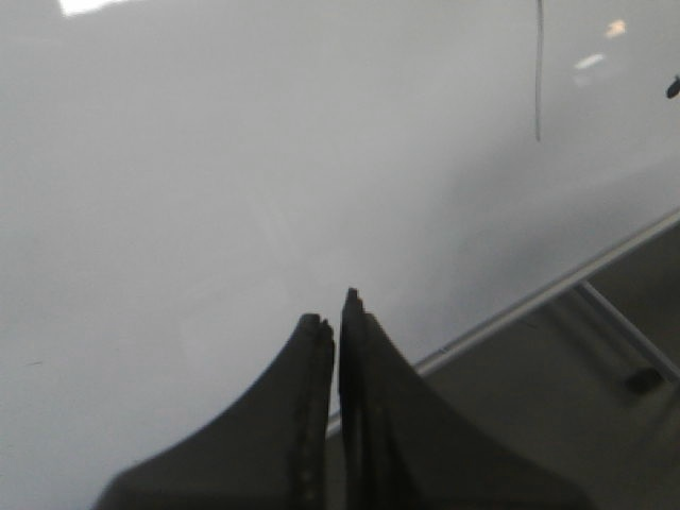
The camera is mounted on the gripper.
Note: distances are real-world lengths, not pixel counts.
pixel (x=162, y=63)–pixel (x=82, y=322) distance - 6 in
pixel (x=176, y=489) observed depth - 2 in
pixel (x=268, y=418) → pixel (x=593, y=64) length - 17 in
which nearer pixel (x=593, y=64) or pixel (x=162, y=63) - pixel (x=162, y=63)
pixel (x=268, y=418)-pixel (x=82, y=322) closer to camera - pixel (x=268, y=418)
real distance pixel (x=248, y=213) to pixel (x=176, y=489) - 11 in
